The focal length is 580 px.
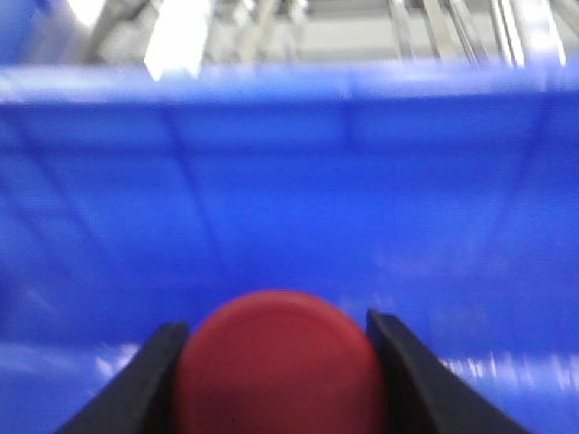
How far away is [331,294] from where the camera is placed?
13.16 inches

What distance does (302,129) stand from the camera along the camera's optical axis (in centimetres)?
22.8

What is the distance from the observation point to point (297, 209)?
0.274 m

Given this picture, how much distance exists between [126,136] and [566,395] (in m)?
0.245

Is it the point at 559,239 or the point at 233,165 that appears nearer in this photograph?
the point at 233,165

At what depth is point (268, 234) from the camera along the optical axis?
293 mm

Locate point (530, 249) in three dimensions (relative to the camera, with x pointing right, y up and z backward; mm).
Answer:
(117, -15, -292)

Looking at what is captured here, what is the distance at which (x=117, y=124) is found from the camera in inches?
9.13

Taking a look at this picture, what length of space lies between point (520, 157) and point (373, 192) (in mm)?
60

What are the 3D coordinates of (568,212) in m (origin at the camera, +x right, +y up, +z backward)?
(0.123, 0.002, -0.265)

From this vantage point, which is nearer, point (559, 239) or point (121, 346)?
point (559, 239)

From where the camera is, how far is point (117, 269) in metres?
0.335

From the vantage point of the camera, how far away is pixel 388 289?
334 millimetres

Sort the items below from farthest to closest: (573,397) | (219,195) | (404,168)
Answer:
(573,397) → (219,195) → (404,168)

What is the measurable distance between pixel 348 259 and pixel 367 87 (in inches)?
4.70

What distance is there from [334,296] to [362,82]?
0.497ft

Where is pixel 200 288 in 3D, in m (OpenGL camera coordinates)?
(-0.053, -0.042, -0.345)

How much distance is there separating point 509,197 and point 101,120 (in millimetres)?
175

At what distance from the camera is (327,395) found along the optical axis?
3.81 inches

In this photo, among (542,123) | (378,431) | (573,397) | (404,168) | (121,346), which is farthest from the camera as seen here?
(121,346)

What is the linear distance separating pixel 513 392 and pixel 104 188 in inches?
8.83

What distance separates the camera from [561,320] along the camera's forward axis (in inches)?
12.61

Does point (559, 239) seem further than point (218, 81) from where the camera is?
Yes
